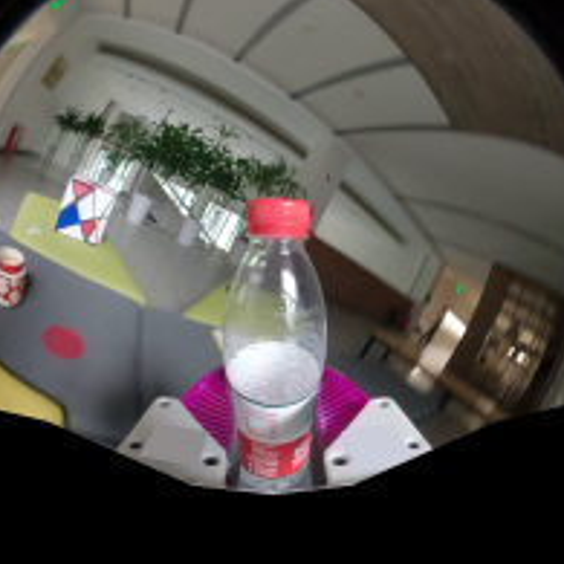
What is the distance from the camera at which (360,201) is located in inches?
274.57

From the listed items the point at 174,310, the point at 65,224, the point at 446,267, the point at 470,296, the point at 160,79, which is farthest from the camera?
the point at 446,267

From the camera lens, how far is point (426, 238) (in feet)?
22.127

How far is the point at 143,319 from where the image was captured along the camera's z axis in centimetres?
58.1

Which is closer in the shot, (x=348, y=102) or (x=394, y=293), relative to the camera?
(x=348, y=102)

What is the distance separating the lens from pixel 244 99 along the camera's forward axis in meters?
4.105

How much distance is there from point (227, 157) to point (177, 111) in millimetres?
4197

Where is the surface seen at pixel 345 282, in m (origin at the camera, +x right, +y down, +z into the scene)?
(1.510, 0.010, 5.886)

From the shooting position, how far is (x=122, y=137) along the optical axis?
162.62 inches

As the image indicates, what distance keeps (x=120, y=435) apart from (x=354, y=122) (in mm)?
4506

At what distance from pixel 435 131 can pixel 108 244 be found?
3.740 m

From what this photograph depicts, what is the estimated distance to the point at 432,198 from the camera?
4.323 m

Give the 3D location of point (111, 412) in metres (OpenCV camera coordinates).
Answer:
(-0.254, 0.204, 0.276)

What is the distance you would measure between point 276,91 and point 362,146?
186.1 centimetres

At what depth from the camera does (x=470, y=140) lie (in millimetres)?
2122

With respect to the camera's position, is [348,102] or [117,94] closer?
[348,102]

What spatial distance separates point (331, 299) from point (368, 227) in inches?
151.58

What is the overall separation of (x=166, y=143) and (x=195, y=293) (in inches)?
90.04

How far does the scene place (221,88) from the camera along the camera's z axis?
12.700 feet

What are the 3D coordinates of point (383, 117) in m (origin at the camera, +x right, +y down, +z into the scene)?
(1.513, -2.362, 2.885)

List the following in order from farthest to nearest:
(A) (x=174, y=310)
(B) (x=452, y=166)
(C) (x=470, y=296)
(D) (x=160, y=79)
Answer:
(C) (x=470, y=296) > (D) (x=160, y=79) > (B) (x=452, y=166) > (A) (x=174, y=310)

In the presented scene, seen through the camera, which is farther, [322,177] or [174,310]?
[322,177]

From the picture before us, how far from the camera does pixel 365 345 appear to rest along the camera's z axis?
2523 mm
